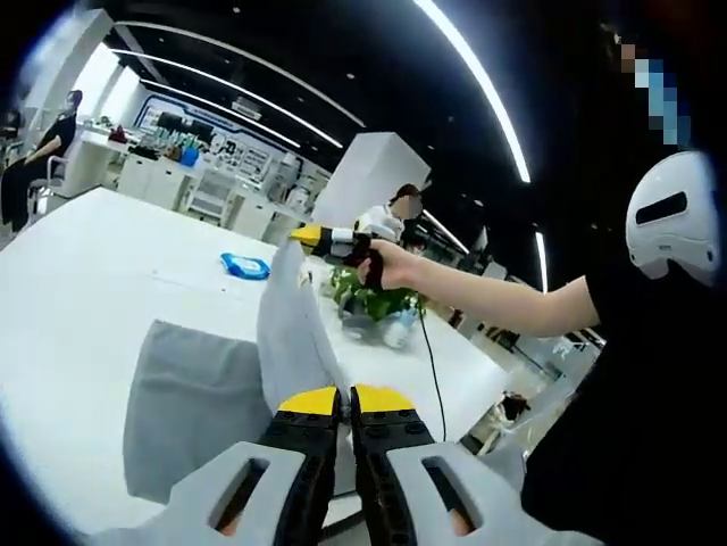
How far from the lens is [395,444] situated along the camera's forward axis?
0.061 m

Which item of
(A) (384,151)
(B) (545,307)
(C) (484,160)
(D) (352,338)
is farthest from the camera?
(A) (384,151)

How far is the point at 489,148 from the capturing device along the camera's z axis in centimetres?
236.9

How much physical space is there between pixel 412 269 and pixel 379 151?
3.552 m

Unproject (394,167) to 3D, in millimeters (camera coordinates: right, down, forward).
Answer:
(638, -1727, 3510)

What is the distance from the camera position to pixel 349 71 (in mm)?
2309

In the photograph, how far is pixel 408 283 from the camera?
377 mm

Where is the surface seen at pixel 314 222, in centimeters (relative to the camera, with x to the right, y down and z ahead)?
(-64.7, -86.3, 373.2)

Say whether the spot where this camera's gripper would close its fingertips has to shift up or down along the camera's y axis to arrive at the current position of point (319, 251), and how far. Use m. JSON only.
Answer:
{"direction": "up", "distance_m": 0.090}

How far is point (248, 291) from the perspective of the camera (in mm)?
668

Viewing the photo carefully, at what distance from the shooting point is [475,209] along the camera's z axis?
413.2cm

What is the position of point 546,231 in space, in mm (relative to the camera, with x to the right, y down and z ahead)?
(3131, -733, 2925)

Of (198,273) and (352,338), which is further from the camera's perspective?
(352,338)

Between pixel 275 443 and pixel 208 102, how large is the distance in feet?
21.837

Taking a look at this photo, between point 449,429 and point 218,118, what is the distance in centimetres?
666.8

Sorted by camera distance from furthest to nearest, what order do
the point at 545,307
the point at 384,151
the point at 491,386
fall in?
1. the point at 384,151
2. the point at 491,386
3. the point at 545,307

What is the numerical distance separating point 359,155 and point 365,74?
5.027ft

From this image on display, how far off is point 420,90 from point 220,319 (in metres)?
2.997

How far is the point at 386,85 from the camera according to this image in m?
2.323

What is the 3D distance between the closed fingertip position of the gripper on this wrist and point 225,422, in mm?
279

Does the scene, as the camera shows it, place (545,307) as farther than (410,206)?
No

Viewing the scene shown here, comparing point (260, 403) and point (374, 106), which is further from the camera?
point (374, 106)

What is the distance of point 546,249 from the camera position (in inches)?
131.67

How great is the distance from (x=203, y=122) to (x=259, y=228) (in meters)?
4.174

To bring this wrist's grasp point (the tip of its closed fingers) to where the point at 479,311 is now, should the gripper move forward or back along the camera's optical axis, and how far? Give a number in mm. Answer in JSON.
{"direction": "forward", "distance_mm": 210}

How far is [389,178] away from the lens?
11.598ft

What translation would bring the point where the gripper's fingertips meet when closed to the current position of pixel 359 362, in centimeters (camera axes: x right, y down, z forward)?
(1.6, 18.8, 51.6)
